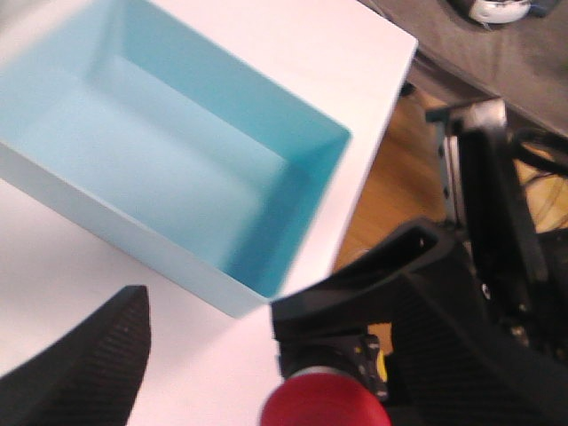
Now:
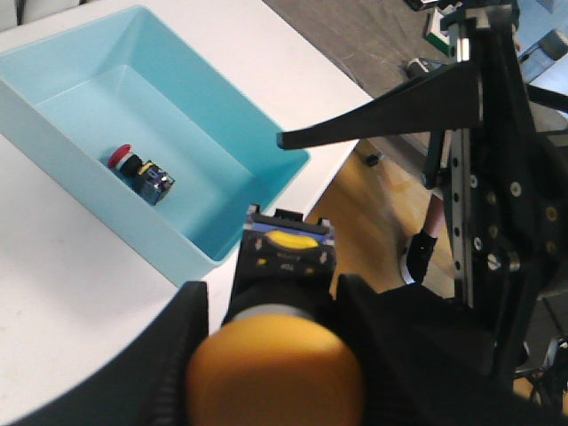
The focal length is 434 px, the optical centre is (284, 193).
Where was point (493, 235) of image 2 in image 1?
moved
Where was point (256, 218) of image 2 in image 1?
moved
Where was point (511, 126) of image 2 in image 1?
moved
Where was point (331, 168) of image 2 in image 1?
[372, 134]
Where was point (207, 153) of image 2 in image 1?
[230, 146]
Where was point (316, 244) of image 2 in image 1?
moved
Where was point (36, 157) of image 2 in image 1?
[39, 198]
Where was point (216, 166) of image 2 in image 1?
[243, 159]
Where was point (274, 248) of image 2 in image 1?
moved
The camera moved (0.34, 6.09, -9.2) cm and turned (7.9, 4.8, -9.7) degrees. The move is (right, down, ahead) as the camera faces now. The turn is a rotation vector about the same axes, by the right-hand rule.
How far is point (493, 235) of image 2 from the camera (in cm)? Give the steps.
Same point in image 1: it moved, so can't triangulate
Depth ≈ 17.5 cm
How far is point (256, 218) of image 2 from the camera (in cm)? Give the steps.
Same point in image 1: it moved, so can't triangulate
Depth ≈ 13.8 cm
